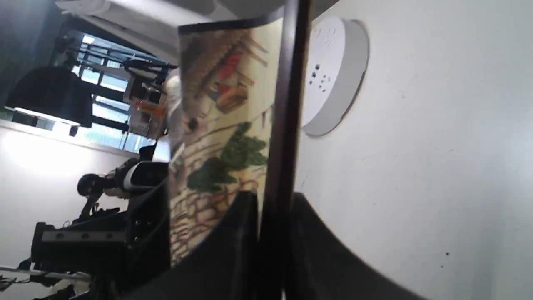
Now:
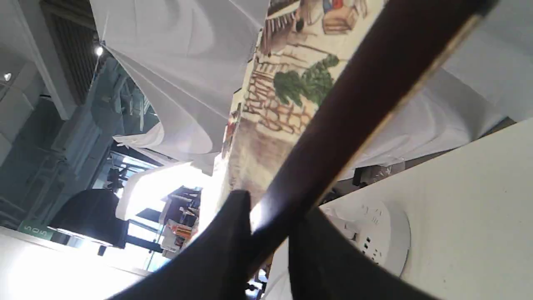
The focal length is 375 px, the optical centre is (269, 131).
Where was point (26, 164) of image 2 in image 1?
out of view
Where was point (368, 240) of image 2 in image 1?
[317, 67]
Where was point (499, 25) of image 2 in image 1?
out of view
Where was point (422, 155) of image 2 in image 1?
hidden
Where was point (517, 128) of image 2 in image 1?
out of view
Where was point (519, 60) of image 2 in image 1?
out of view
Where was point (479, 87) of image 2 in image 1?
out of view
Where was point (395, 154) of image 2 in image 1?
hidden
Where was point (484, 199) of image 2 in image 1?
out of view
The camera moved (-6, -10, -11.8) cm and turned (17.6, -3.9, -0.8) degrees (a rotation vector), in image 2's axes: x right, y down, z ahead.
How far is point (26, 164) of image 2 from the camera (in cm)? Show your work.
Same point in image 1: out of view, so can't triangulate
Depth ≈ 546.7 cm
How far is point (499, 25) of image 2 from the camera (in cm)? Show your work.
Same point in image 1: out of view, so can't triangulate
Depth ≈ 117.4 cm
